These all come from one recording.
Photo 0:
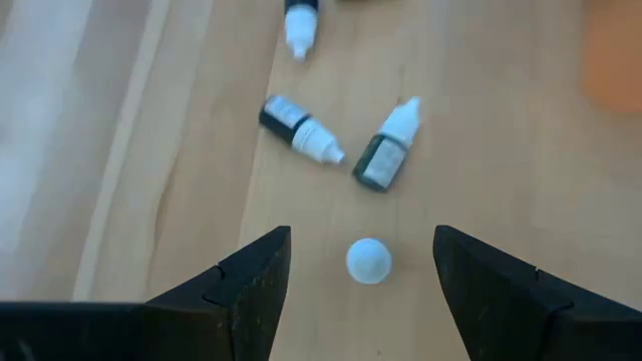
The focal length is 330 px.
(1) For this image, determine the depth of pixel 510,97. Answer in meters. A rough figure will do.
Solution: That's 0.16 m.
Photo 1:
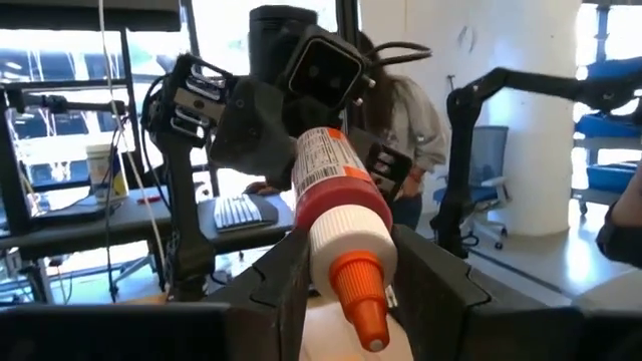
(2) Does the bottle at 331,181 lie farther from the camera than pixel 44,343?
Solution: yes
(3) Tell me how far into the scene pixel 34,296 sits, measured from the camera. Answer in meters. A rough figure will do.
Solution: The camera is 1.78 m from pixel 34,296.
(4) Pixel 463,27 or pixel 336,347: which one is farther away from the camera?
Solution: Pixel 463,27 is farther.
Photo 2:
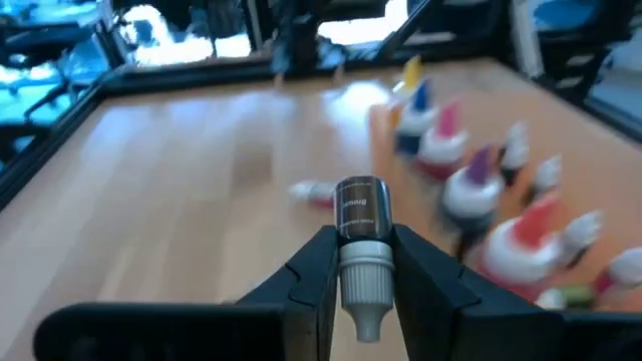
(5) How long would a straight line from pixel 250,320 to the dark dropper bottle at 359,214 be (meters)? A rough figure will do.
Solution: Around 0.07 m.
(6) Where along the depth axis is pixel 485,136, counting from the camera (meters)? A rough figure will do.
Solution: The depth is 0.40 m.
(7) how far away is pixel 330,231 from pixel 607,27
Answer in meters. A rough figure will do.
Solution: It's about 0.83 m.
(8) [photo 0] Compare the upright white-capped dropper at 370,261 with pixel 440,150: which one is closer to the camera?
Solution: The upright white-capped dropper at 370,261 is closer.
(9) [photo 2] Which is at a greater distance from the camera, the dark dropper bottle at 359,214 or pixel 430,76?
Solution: Pixel 430,76 is more distant.
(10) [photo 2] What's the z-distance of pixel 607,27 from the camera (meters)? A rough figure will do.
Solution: Maybe 0.63 m.
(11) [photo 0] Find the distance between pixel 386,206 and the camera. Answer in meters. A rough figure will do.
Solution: Maybe 0.16 m.
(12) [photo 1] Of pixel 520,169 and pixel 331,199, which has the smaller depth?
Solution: Going with pixel 331,199.
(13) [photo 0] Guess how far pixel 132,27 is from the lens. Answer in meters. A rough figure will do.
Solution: 0.21 m from the camera.
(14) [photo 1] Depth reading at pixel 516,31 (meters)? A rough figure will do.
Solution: Pixel 516,31 sits about 3.06 m away.
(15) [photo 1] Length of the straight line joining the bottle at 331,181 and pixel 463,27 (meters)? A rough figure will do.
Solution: Around 3.88 m, point to point.
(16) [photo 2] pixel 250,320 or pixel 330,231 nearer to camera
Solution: Pixel 250,320 sits closer.
